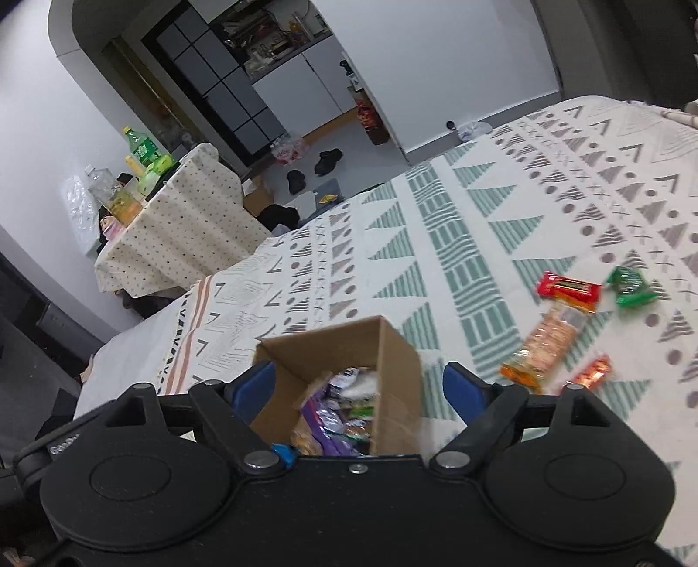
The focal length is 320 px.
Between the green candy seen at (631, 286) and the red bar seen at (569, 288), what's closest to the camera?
the green candy
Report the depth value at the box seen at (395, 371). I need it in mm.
266 millimetres
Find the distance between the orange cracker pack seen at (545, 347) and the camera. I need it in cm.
25.0 centimetres
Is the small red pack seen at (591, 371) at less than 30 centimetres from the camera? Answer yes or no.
yes
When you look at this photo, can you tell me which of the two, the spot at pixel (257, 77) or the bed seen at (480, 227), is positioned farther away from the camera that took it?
the spot at pixel (257, 77)
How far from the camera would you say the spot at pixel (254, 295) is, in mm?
630 millimetres
